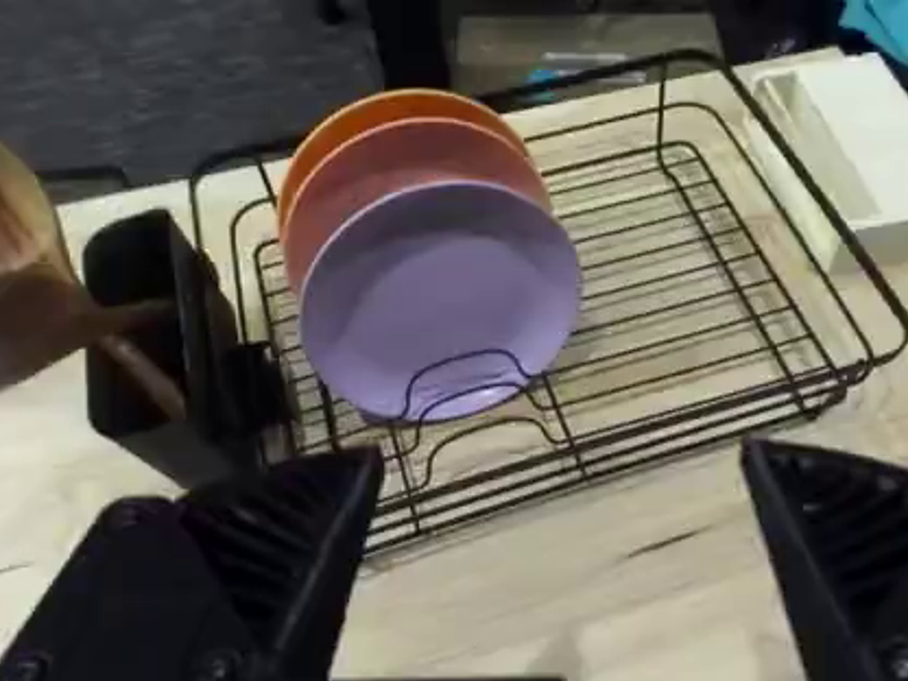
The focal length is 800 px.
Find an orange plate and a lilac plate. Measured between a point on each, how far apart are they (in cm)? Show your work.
Orange plate: pixel (389, 132), depth ≈ 45.9 cm
Lilac plate: pixel (444, 295), depth ≈ 50.4 cm
Gap across the image ≈ 9.3 cm
Depth gap = 50.4 − 45.9 = 4.5 cm
Distance = √(gap across the image² + depth gap²) = √(9.3² + 4.5²) = 10.3 cm
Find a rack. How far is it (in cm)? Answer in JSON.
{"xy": [719, 284], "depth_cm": 61.2}
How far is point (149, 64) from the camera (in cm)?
213.9
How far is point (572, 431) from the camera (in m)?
0.548
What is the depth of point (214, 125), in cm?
202.0
